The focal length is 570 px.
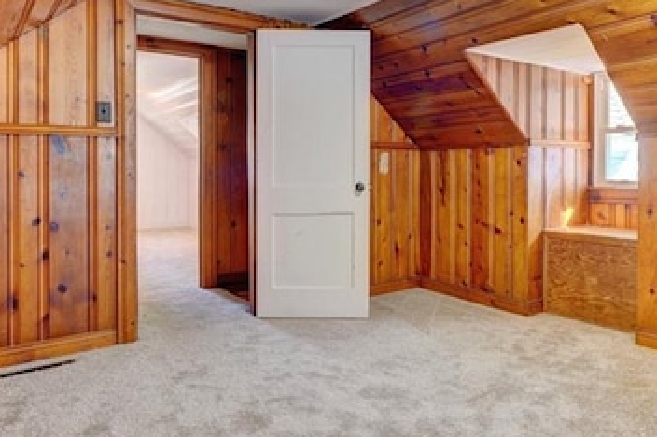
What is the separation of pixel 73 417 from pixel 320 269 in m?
1.77

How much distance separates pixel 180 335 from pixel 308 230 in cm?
100

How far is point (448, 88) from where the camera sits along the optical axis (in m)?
3.82

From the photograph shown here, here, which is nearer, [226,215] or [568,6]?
[568,6]

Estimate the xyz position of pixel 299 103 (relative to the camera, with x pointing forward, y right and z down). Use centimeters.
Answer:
(387, -18, -78)

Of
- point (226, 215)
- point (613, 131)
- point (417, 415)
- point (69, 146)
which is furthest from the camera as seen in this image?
point (226, 215)

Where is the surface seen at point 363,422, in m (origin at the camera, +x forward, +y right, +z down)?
(2.30, 0.15, 0.79)

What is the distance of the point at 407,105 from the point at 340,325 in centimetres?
174

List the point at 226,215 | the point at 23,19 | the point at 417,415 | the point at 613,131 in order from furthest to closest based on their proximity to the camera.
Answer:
the point at 226,215, the point at 613,131, the point at 23,19, the point at 417,415

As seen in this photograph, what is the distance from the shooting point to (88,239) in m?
3.43

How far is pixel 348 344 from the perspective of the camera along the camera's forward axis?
331 cm

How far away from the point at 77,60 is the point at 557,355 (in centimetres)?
304

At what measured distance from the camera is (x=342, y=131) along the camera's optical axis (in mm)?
3888

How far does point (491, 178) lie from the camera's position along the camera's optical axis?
13.3 feet

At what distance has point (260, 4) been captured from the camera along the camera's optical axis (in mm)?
3648

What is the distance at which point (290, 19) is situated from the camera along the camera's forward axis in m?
4.01

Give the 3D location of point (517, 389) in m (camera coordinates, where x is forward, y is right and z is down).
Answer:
(2.52, 0.86, 0.77)

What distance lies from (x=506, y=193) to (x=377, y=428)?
2.25m

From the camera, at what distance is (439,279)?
4.55 m

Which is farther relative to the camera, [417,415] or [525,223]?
[525,223]

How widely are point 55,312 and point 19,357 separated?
256 mm

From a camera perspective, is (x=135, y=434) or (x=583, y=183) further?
(x=583, y=183)

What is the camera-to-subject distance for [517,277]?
387 centimetres
